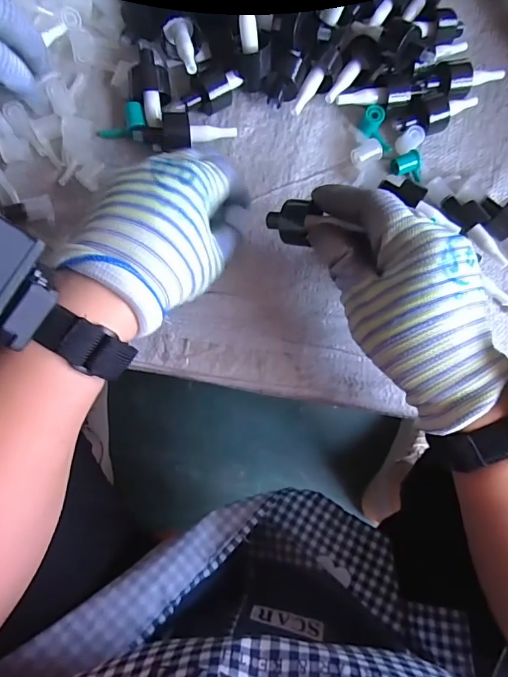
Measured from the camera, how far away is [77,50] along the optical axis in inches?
13.35

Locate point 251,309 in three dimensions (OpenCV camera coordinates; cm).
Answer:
(-0.2, -2.2, 34.3)

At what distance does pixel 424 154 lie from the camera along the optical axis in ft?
1.236

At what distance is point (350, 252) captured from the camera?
0.272 meters

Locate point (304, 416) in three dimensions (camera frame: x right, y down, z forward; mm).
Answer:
(85, 131, 740)

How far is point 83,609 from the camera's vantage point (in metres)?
0.300

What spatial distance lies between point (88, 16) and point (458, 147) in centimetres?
31.6

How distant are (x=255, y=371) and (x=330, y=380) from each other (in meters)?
0.059

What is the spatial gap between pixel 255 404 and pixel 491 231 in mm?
460

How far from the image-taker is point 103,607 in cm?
30.4

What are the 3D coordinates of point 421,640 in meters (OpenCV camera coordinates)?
(0.129, 0.233, 0.341)

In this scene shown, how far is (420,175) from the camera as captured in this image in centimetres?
37.0

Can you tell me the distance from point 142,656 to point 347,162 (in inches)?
14.17

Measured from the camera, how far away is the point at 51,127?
1.075ft

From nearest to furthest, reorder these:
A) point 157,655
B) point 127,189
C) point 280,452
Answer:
point 157,655
point 127,189
point 280,452

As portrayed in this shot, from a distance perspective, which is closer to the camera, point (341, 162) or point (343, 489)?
point (341, 162)

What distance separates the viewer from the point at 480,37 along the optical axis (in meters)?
0.395

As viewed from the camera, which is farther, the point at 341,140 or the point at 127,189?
the point at 341,140

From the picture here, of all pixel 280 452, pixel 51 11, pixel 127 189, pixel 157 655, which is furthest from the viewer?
pixel 280 452

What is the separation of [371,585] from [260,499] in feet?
0.375

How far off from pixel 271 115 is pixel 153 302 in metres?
0.211

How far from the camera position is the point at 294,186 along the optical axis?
35.6 centimetres

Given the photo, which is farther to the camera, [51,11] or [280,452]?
[280,452]
